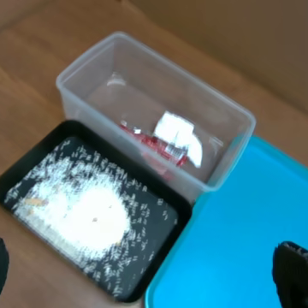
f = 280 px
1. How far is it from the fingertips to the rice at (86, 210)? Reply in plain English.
The rice at (86, 210) lies roughly 15.0 inches from the fingertips.
